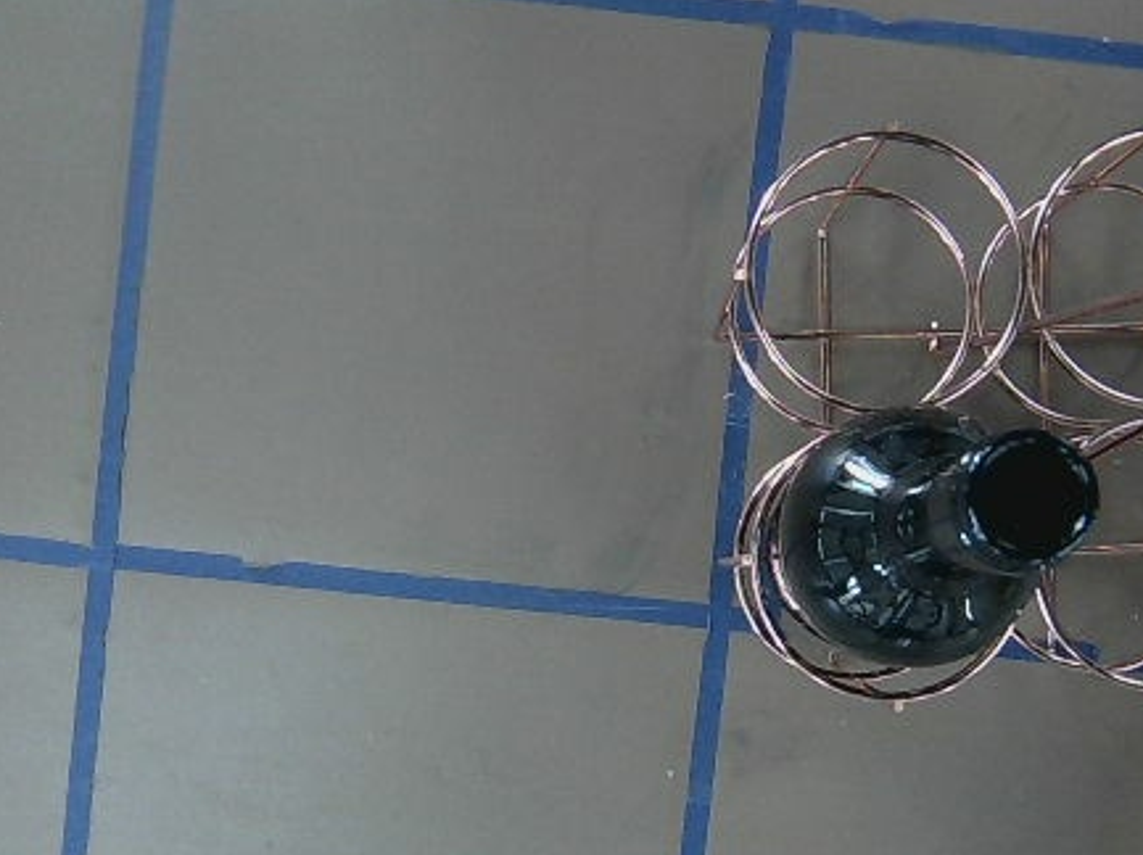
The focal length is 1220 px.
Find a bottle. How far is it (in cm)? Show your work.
Location: (885, 529)
Endpoints: (825, 443), (1022, 603)
Size in pixels = sqrt((1022 - 825)^2 + (603 - 443)^2) = 254 px
Physical size ≈ 6.7 cm
Depth = focal length * physical size / size in pixels = 1220 * 6.7 / 254 = 32.2 cm
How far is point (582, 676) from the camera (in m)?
0.483
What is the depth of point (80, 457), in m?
0.477
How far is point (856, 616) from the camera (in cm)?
32.0
